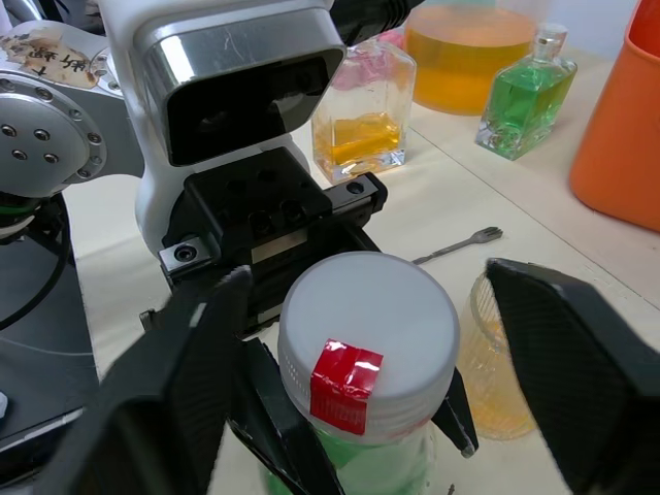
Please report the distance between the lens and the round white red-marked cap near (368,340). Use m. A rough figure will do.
Looks like 0.09 m.

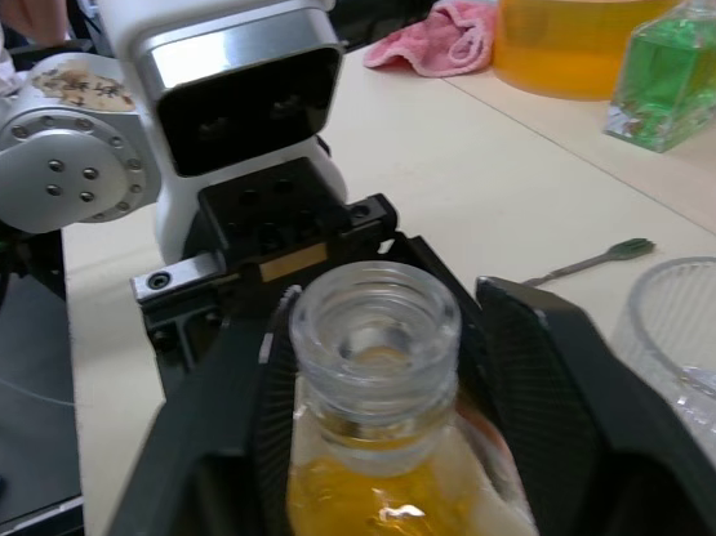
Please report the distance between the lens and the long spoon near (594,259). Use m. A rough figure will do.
Looks like 0.32 m.

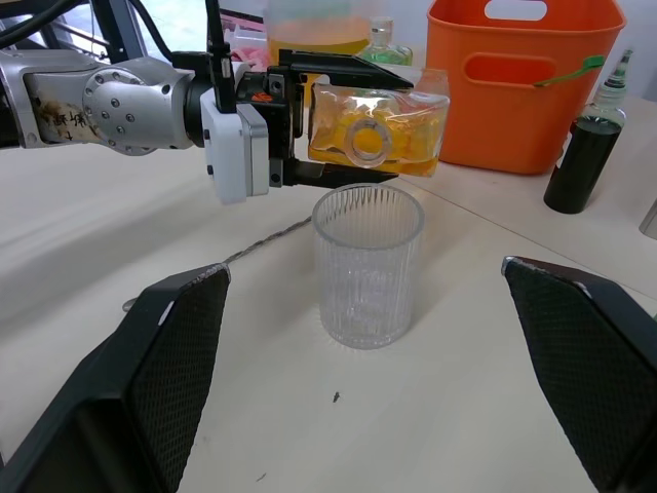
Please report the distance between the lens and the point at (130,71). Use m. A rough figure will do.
Looks like 0.24 m.

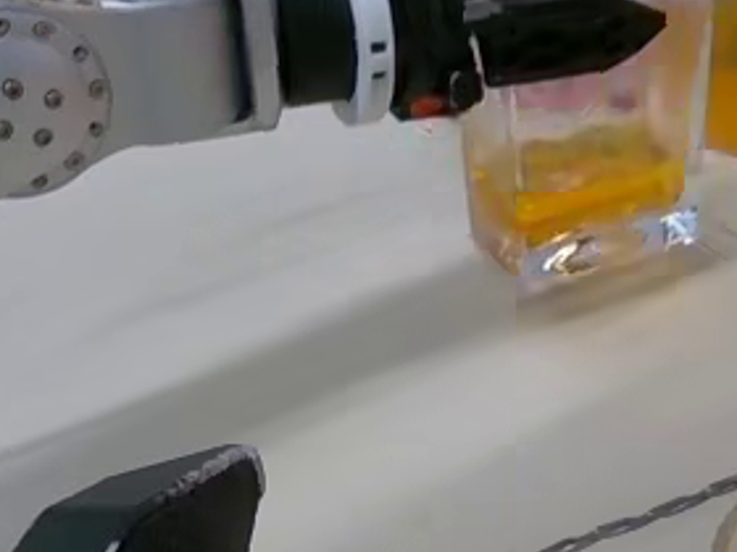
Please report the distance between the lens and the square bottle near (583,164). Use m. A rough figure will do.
Looks like 0.43 m.

